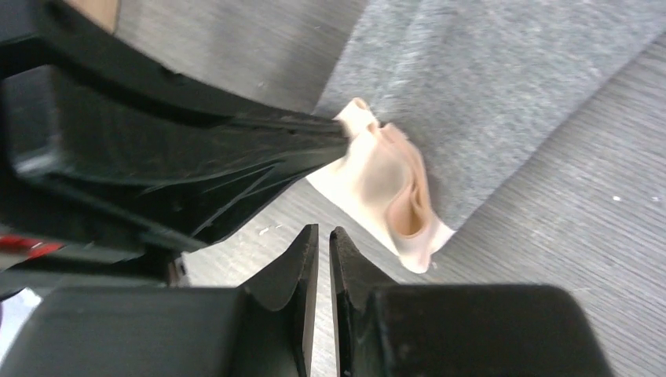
**Question:** In this wrist-cam shot, is the grey cloth at (x=475, y=71) right of the fingers?
**Answer:** Yes

**Question:** Teleop check — nudging the hand 3 inches forward, would it still be short of the grey cloth at (x=475, y=71)?
**Answer:** No

